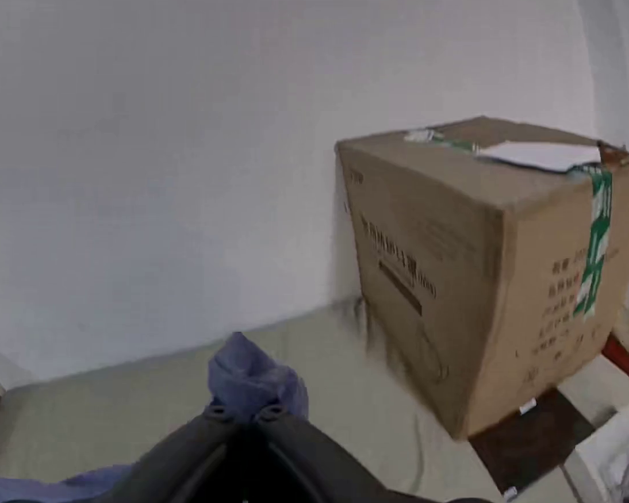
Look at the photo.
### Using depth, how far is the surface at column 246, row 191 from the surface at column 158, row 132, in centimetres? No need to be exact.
28 cm

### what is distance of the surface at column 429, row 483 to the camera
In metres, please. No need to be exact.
0.51 m

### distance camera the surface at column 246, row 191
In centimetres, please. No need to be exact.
87 cm

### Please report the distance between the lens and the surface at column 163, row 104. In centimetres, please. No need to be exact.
71 cm

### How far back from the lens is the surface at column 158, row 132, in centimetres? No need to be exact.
74 cm

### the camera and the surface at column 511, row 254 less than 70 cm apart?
Yes

